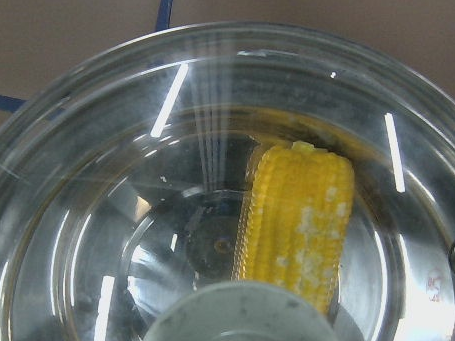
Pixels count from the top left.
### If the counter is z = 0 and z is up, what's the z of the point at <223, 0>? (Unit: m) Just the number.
0.000

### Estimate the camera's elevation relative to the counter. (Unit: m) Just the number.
0.318

